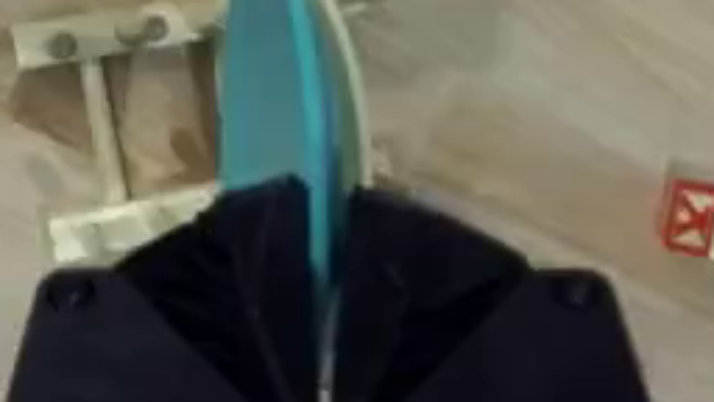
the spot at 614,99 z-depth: 43 cm
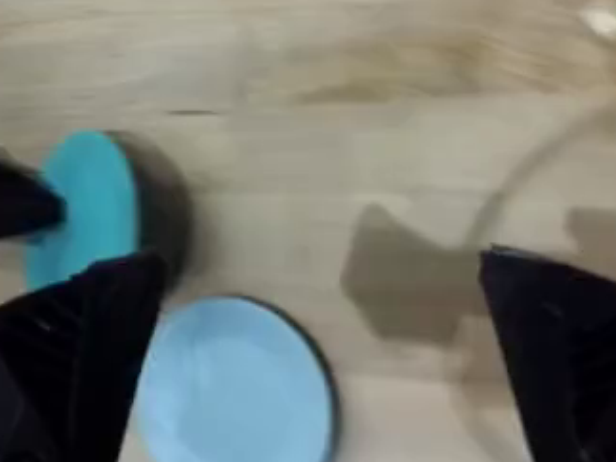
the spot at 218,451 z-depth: 38 cm
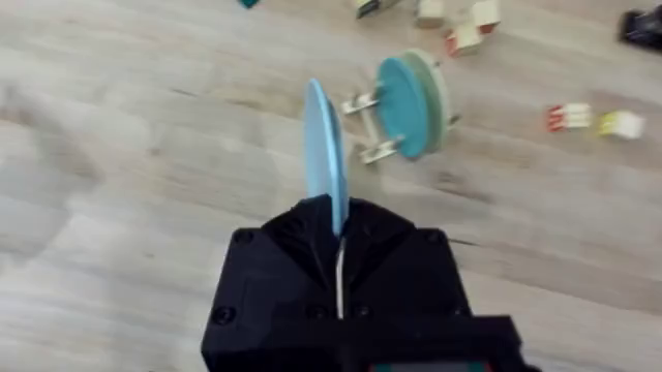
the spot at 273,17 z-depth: 50 cm
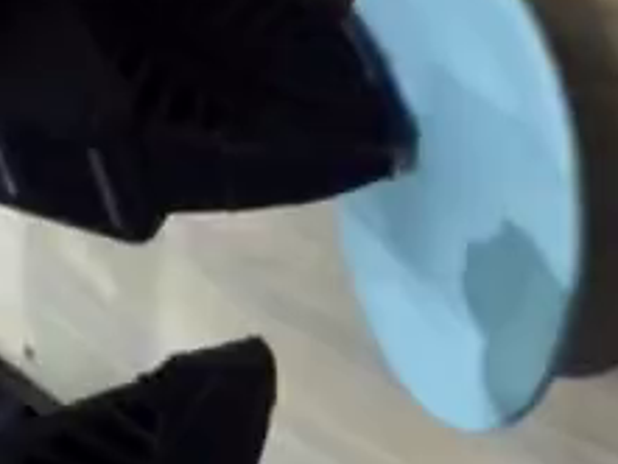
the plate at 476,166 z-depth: 23 cm
